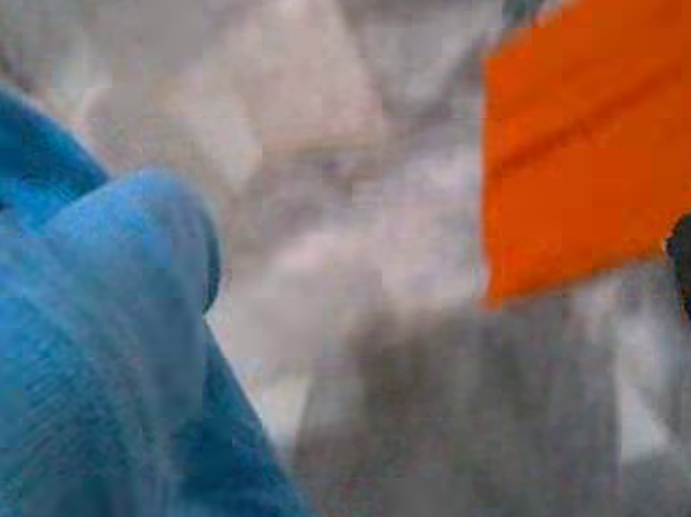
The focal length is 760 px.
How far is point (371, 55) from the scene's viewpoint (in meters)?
1.115

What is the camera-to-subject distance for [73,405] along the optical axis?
81 mm

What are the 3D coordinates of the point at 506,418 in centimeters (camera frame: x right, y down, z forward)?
(20.4, 20.1, 96.7)

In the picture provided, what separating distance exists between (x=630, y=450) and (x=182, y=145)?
0.708 meters

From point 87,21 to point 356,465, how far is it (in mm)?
645

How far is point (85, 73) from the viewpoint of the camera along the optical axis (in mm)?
942

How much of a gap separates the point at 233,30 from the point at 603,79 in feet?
1.666

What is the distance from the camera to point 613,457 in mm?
1000

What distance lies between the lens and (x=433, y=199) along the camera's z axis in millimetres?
1045

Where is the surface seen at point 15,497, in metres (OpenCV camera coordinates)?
(-0.029, 0.021, 0.070)

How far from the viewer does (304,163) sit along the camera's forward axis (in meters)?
0.997

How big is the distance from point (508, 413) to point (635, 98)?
422 mm

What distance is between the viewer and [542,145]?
2.919 feet

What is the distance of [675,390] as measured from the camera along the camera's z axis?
3.532 feet

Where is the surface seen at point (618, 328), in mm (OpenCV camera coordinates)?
(393, 100, 1081)

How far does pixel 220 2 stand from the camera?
105.0cm

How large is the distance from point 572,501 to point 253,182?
56.4 cm
